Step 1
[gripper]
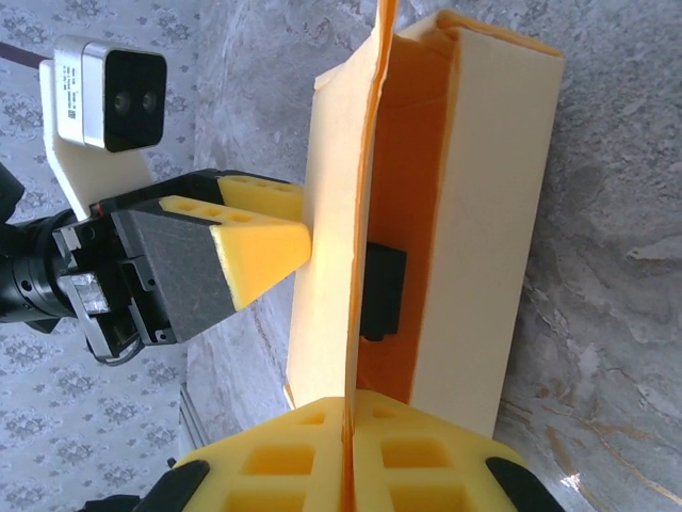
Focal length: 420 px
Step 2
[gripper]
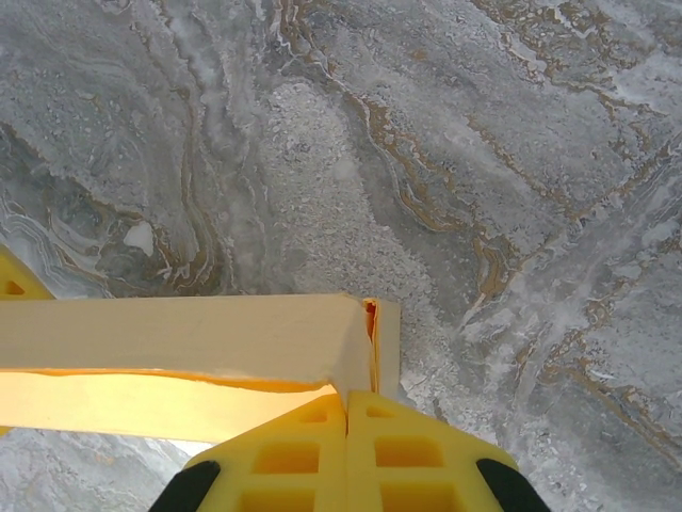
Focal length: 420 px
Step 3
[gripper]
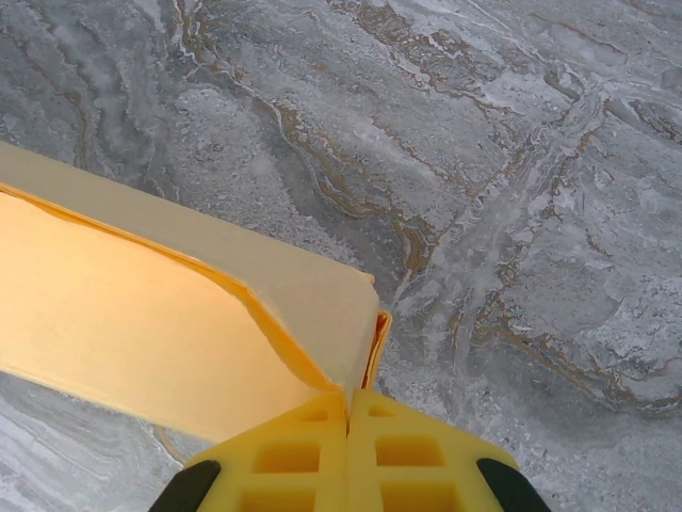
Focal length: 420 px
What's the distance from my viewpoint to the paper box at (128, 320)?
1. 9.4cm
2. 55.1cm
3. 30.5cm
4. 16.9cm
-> 1
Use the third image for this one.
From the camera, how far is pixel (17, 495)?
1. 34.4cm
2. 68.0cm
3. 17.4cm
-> 3
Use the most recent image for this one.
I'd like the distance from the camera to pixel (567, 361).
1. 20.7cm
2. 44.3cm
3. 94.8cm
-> 1
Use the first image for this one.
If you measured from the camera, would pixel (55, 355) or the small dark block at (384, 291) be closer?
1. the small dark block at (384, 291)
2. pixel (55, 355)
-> 1
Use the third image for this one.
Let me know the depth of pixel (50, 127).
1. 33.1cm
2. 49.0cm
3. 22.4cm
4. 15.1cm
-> 3
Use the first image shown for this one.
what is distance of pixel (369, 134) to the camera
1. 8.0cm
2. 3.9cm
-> 1
